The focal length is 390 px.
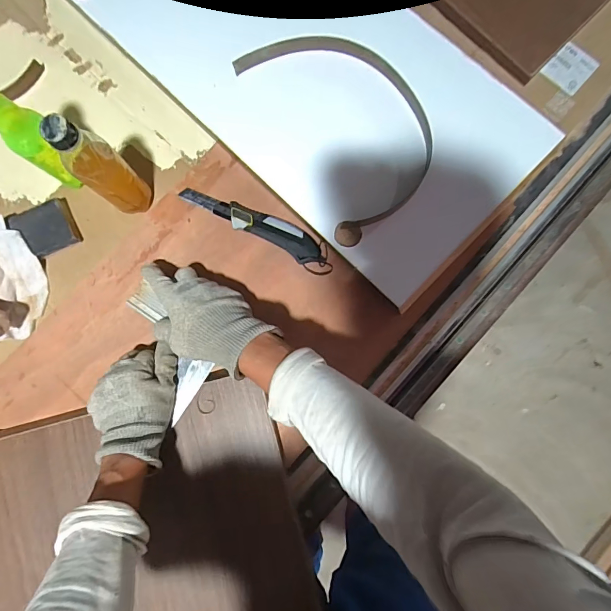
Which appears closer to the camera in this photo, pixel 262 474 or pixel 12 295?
pixel 262 474

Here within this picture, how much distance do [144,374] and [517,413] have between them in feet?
3.637

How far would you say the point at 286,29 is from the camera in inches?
21.80

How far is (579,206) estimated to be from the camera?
2.092 ft

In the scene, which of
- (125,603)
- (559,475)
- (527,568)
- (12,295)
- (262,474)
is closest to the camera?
(527,568)

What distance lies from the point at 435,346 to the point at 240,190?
357 mm

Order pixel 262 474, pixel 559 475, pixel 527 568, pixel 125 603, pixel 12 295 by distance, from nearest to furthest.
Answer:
pixel 527 568
pixel 125 603
pixel 262 474
pixel 12 295
pixel 559 475

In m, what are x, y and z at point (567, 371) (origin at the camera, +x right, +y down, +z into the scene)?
(0.788, 0.199, 1.158)

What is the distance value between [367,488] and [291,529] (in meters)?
0.200

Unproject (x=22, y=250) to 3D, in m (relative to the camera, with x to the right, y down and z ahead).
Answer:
(-0.381, -0.074, 0.520)

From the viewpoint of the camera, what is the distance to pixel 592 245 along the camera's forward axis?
1.171 m

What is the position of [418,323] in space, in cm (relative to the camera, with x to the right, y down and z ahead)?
(15.3, 2.5, 52.2)

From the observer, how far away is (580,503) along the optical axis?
1.121m

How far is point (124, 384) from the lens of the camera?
16.87 inches

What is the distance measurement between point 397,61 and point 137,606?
753 mm

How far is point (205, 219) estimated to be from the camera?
523mm

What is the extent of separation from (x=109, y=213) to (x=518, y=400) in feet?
3.853

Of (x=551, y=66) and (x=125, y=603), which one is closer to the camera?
(x=125, y=603)

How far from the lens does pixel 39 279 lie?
1.749ft

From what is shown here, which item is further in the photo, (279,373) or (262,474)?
(262,474)

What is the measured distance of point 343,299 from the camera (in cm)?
50.8

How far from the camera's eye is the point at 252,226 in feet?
1.670

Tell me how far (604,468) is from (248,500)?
120.2 cm
